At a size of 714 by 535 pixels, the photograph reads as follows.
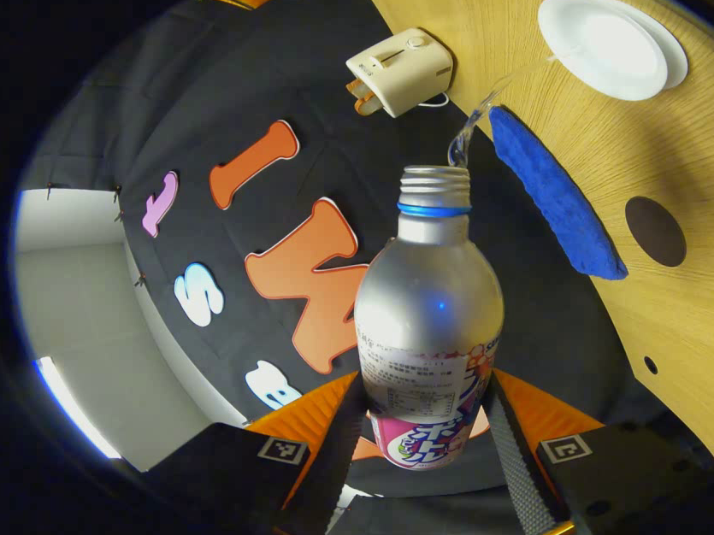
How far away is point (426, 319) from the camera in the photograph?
7.9cm

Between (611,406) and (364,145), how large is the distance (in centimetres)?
88.6

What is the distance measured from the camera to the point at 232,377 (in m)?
0.77

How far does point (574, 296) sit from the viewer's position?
0.39 m

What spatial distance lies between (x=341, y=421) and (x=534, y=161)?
0.39 m

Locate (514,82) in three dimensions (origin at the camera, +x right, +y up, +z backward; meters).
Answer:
(0.170, 0.255, -0.213)

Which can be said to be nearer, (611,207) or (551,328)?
(611,207)

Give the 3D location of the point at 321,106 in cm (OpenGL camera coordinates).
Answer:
(-10.7, 42.4, -54.0)

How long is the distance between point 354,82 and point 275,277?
47.7 cm

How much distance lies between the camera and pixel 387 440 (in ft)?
0.37

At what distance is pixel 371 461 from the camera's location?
62.0 cm

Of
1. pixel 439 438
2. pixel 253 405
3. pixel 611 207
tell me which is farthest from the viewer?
pixel 253 405

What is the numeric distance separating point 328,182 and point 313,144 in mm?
116

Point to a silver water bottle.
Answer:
(428, 317)

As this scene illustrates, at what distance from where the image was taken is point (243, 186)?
59.9cm

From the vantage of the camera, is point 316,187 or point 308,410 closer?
point 308,410

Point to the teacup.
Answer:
(604, 46)

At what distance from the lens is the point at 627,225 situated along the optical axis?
0.18 m

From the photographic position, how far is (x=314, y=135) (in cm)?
55.0
